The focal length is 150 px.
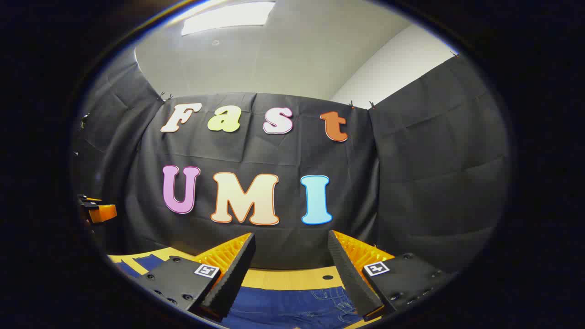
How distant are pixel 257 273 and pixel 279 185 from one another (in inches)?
21.33

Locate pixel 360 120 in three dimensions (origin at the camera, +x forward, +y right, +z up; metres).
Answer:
(0.884, 0.464, 0.369)

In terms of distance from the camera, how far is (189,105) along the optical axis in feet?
2.125

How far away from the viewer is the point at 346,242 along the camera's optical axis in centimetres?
11.5

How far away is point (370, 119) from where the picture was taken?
2.961 ft

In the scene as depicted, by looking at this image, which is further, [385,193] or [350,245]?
[385,193]

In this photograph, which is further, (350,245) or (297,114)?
(297,114)

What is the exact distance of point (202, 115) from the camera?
2.146ft

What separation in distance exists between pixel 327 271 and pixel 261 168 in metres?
0.731

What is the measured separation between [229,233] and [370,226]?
763mm

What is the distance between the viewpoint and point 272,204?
2.041 ft

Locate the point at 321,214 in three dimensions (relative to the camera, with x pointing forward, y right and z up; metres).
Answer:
(0.657, 0.134, -0.252)

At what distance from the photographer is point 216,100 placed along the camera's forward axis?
2.284 feet

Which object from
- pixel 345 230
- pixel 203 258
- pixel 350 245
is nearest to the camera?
pixel 203 258

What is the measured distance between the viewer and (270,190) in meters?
0.634

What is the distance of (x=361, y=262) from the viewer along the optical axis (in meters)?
0.079

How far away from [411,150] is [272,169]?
2.489ft
